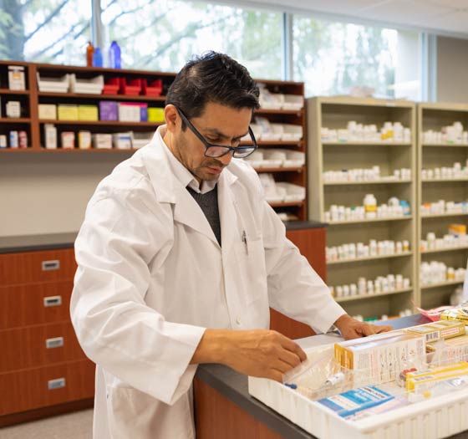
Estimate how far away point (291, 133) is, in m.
4.344
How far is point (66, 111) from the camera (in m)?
3.471
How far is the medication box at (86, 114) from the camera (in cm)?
352.7
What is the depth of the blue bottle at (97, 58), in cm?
364.8
